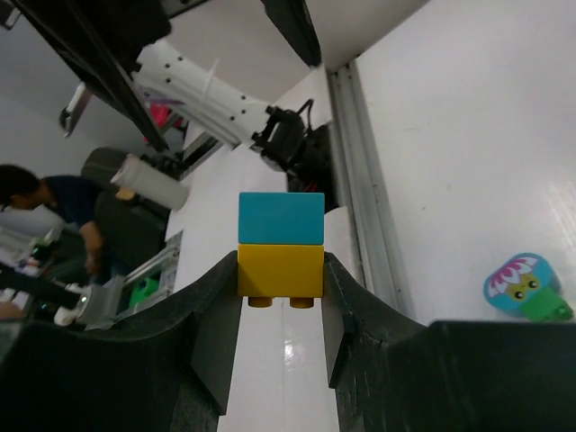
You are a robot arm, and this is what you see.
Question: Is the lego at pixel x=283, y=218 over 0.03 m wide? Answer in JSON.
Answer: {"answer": false}

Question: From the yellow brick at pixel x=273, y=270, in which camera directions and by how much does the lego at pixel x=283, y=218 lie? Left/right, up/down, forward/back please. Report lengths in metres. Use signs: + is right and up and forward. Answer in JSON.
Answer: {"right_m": 0.004, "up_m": 0.019, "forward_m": 0.002}

